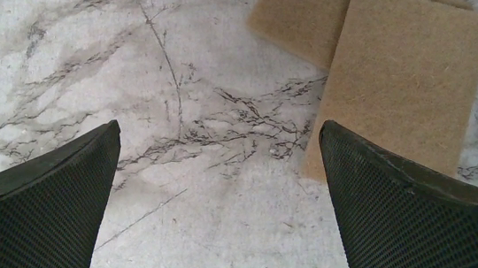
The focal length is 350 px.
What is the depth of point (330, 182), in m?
0.14
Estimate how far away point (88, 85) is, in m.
0.29
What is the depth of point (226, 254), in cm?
25.1
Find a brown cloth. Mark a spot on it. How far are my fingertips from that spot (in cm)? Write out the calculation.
Where the fingertips would meet: pixel (211, 132), depth ~ 14.9 cm
Brown cloth: pixel (403, 81), depth ~ 24.4 cm
Forward = object depth - fingertip depth = 24.4 - 14.9 = 9.5 cm
Right of the fingertips ~ 13.1 cm
Down from the fingertips ~ -2.4 cm
Distance = sqrt(forward**2 + right**2 + down**2) = sqrt(9.5**2 + 13.1**2 + (-2.4)**2) = 16.4 cm
